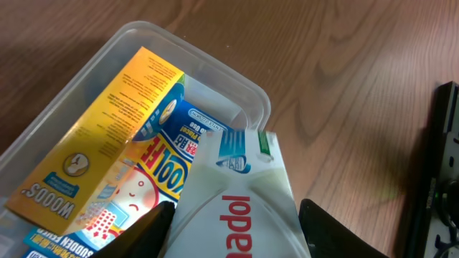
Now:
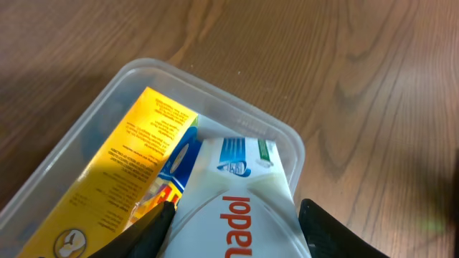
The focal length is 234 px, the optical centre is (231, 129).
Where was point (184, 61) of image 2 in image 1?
[178, 31]
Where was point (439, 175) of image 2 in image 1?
[399, 151]
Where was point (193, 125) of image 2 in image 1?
[180, 81]
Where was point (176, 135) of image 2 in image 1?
[165, 87]
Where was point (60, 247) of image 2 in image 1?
[68, 166]
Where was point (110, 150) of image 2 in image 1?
[108, 95]
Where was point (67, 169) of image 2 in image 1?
[73, 106]
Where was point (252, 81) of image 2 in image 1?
[239, 54]
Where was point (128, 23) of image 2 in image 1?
out of view
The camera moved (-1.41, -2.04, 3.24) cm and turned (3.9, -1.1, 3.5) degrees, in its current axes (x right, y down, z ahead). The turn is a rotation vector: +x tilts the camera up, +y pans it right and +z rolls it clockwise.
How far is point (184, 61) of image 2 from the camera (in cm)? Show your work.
Same point in image 1: (178, 31)
Lens distortion: small
With the camera's turn undone = (178, 31) rotated by (-3.9, 1.1, -3.5) degrees = (179, 53)
Parallax in y = 53 - 61 = -8 px, too small to triangulate
Estimated depth ≈ 27.3 cm
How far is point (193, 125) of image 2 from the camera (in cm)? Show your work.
Same point in image 1: (180, 81)
Lens distortion: small
With the camera's turn undone = (180, 81) rotated by (-3.9, 1.1, -3.5) degrees = (183, 101)
Parallax in y = 101 - 125 = -24 px
Pixels from centre = 101 - 129 = -28 px
Depth = (focal length · move down - pixels from centre · move ahead) / parallax = (234 · (-2.04) - (-28) · 3.24) / (-24) = (-477.36 - (-90.72)) / (-24) = -386.64 / (-24) = 16.1 cm
